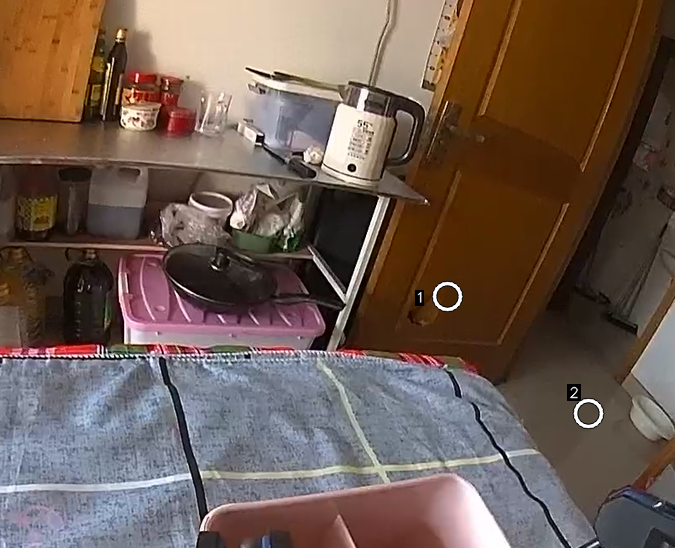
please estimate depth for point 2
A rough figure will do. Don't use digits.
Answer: two hundred twenty-three centimetres
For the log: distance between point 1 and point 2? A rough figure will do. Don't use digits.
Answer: one hundred fourteen centimetres
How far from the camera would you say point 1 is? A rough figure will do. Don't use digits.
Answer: one hundred seventy centimetres
